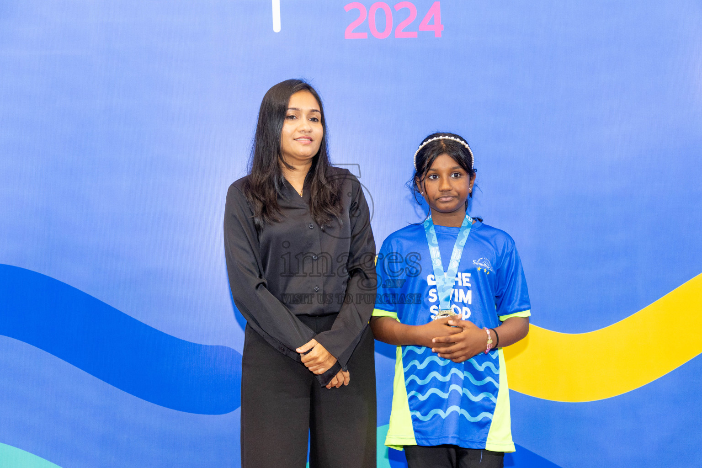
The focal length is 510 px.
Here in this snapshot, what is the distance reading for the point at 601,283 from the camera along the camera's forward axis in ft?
8.50

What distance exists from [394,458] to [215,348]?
107 centimetres

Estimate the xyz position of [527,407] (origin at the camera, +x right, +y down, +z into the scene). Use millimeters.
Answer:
(891, 877, 2570)

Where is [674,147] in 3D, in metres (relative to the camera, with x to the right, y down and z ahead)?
(1.67, -0.44, 2.62)

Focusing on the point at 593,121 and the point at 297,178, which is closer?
the point at 297,178

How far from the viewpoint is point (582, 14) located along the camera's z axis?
261cm

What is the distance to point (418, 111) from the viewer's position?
2.60 m

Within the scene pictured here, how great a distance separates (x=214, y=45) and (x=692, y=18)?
2459mm

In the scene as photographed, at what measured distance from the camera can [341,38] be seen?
2580mm

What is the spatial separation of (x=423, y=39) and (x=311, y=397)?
6.02 feet

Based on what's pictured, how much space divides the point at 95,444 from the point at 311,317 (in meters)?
1.61

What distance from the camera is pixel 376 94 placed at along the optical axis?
102 inches

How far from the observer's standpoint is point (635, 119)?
2619 mm

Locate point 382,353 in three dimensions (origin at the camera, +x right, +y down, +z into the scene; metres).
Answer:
(0.16, 0.61, 2.61)

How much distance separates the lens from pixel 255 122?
261 cm

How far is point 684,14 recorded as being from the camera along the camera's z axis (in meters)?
2.62

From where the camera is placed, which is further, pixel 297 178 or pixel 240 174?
pixel 240 174

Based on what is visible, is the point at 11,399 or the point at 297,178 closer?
the point at 297,178

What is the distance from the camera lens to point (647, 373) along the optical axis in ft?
8.48

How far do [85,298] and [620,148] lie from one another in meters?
2.83

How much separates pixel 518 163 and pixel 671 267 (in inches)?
37.5
